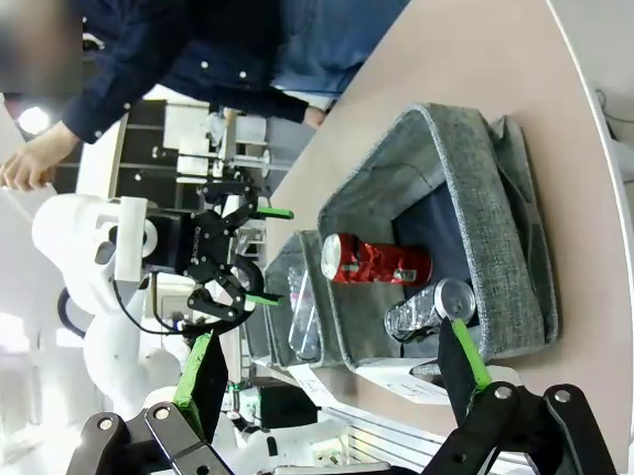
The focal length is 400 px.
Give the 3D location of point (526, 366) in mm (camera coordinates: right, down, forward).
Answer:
(192, 118, 322)

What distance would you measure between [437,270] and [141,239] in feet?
1.073

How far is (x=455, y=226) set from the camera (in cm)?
42.8

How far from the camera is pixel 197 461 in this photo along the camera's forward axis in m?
0.080

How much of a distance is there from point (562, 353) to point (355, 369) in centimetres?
25.1

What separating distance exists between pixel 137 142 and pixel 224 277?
212.00 inches

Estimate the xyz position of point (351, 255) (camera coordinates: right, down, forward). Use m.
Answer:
(0.037, 0.019, 0.437)

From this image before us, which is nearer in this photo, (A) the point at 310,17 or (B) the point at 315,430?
(A) the point at 310,17

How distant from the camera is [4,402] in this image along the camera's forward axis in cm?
206.6

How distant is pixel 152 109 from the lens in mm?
5082

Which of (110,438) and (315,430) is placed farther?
(315,430)

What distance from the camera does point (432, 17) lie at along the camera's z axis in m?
0.471

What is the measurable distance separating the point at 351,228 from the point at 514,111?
28.1cm

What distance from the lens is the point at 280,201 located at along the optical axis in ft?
4.074

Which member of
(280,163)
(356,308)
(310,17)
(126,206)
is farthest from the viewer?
(280,163)

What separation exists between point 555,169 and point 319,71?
25.92 inches

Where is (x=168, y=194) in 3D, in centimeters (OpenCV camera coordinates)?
(-214.9, -62.5, 553.6)

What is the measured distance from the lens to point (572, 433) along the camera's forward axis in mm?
76

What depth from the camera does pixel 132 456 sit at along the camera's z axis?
90mm

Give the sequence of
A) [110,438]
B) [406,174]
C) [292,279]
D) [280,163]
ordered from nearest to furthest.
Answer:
1. [110,438]
2. [406,174]
3. [292,279]
4. [280,163]

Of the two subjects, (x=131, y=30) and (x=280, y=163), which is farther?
(x=280, y=163)

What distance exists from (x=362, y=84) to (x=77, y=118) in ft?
1.651

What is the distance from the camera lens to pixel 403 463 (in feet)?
2.419
